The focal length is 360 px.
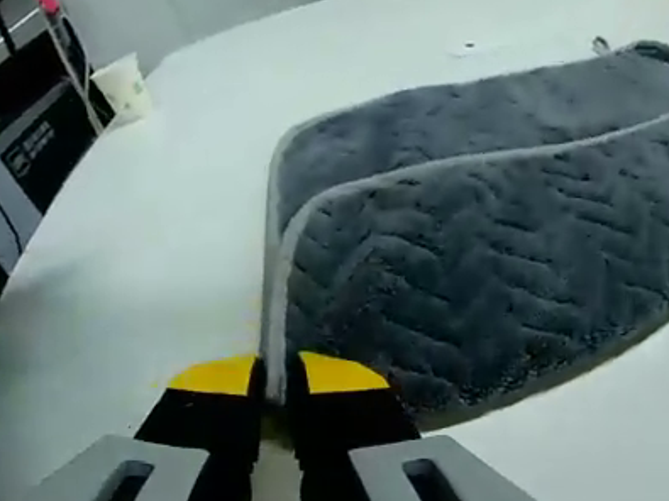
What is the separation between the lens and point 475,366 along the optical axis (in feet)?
0.360

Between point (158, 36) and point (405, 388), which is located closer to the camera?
point (405, 388)

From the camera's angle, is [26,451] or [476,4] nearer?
[26,451]

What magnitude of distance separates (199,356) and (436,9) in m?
0.557

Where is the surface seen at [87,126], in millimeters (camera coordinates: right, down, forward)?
(-1691, -824, 1942)

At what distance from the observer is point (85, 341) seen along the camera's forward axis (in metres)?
0.163

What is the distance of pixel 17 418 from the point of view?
0.129 m

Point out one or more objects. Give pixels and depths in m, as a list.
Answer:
- white table (148,249): 0.207 m
- grey towel (520,225): 0.142 m
- paper cup (124,88): 0.378 m

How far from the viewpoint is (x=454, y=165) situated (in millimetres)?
163

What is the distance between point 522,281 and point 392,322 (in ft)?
0.172

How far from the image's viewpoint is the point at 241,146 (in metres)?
0.268

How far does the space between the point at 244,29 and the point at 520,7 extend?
593 mm

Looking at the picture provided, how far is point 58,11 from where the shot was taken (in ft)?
4.407

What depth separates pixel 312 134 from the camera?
0.751 ft

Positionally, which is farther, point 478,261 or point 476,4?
point 476,4

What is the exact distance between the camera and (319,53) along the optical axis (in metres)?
0.397

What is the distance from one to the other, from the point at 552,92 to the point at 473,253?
17.0 cm

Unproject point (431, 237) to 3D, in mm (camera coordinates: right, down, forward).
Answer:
(40, -4, 144)
